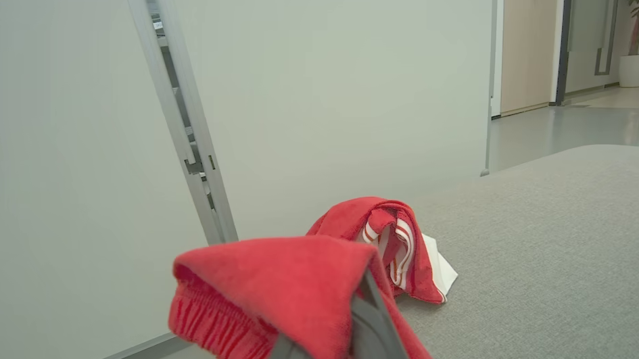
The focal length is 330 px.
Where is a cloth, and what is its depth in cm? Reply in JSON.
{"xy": [373, 221], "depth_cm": 35.7}
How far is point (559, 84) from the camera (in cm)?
346.1
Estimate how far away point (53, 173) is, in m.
0.667
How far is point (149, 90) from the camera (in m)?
0.704
